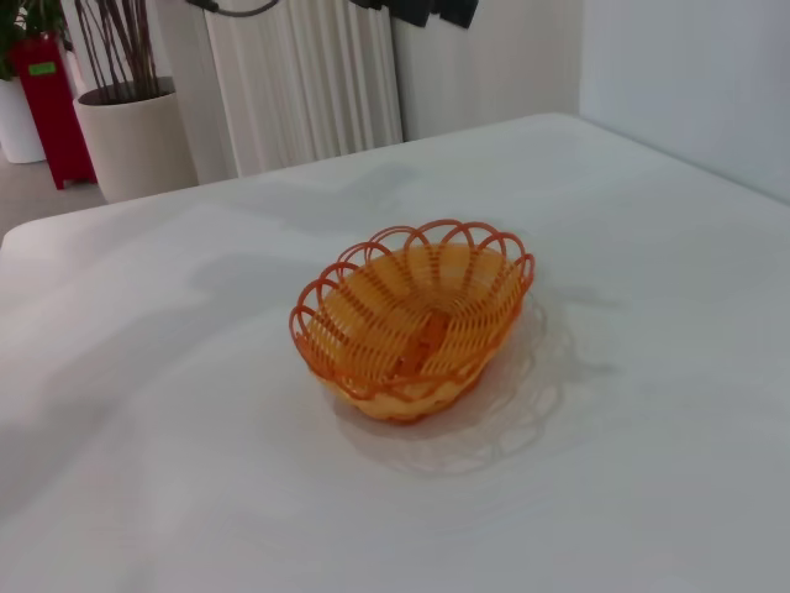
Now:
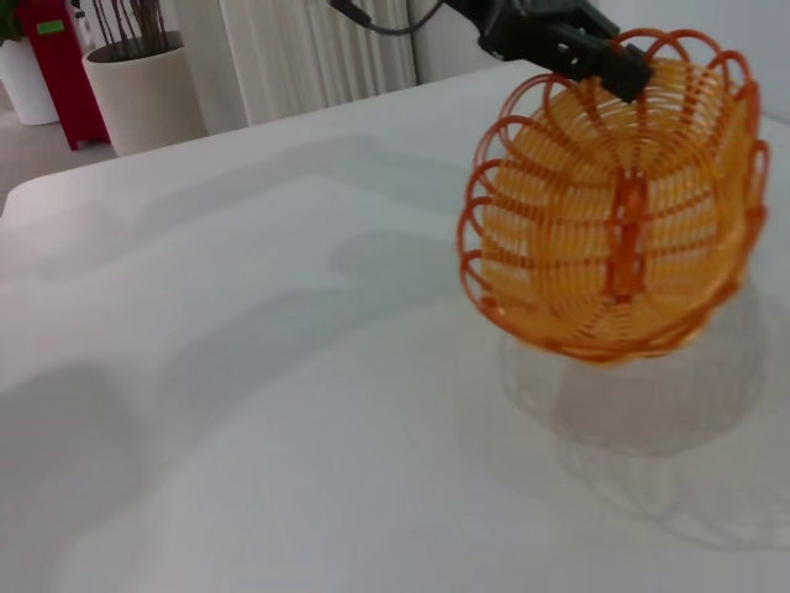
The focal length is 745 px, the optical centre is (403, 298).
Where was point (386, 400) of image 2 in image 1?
[377, 444]
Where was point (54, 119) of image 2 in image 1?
[41, 158]
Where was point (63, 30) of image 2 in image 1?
[55, 72]
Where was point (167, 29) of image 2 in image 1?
[159, 74]
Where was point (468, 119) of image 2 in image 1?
[455, 174]
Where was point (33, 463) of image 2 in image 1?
[31, 501]
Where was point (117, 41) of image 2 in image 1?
[109, 84]
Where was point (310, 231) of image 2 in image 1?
[303, 278]
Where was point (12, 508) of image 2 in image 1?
[10, 544]
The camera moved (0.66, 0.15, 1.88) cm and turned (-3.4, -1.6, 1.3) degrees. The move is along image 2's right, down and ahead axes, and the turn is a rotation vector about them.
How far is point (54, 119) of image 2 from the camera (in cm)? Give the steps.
Match in image 1: (41, 158)
Lens distortion: small
Corrected for the turn = (41, 158) rotated by (3.4, 1.6, -1.3) degrees = (58, 122)
Parallax in x = 58 - 54 = 4 px, too small to triangulate
Depth by eye ≈ 289.4 cm
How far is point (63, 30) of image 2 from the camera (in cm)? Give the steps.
Match in image 1: (55, 72)
Lens distortion: small
Corrected for the turn = (55, 72) rotated by (3.4, 1.6, -1.3) degrees = (68, 34)
Parallax in x = 68 - 63 = 5 px, too small to triangulate
Depth by eye ≈ 255.4 cm
